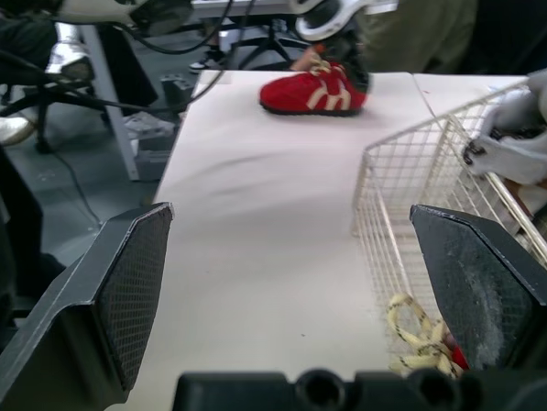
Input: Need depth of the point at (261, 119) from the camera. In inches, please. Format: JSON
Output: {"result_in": 20.6}
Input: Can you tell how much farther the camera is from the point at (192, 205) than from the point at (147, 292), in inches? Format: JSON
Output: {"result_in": 12.8}
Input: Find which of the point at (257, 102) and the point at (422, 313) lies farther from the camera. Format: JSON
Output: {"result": "point at (257, 102)"}
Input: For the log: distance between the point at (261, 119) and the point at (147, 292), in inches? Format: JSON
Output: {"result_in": 18.3}
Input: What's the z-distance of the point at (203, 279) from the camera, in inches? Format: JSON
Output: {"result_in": 13.3}
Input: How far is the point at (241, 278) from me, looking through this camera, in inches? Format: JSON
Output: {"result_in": 13.2}
